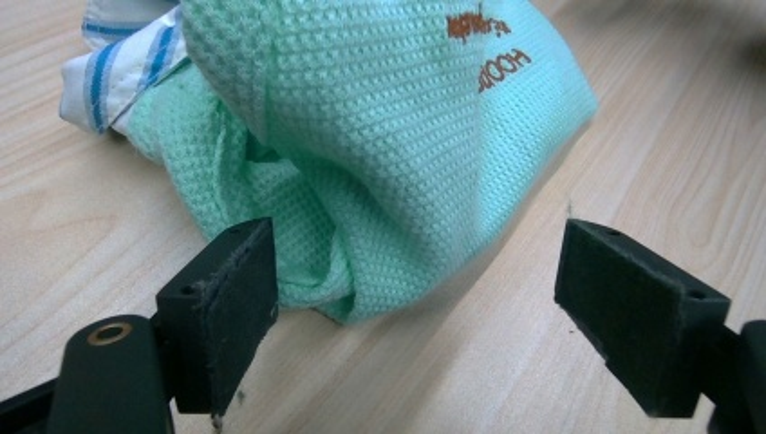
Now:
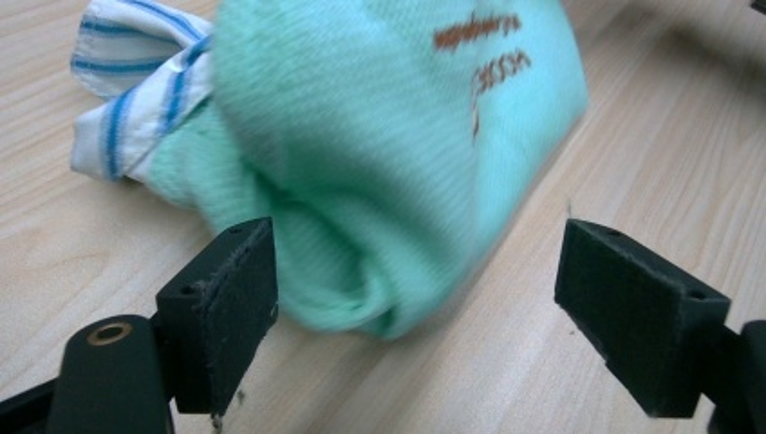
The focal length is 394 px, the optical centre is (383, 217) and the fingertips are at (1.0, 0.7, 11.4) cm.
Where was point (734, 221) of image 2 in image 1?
[742, 211]
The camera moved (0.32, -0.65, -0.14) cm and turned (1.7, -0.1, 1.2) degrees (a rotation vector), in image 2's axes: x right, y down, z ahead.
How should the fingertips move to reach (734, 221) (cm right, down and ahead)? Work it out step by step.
Match in image 1: (742, 211)
Lens distortion: small
Without the rotation = (742, 211) rotated by (-1.7, 0.1, -1.2) degrees = (743, 215)
Shift in x = 743 - 734 = 9 px, too small to triangulate
Depth by eye ≈ 18.6 cm
Right of the camera ≈ 16.8 cm
Down from the camera ≈ 0.2 cm
Offset = (right, down, depth) - fingertips = (16.8, 0.2, 18.6) - (1.0, 0.7, 11.4) = (15.8, -0.5, 7.2) cm
Would the fingertips close on that exact spot? no
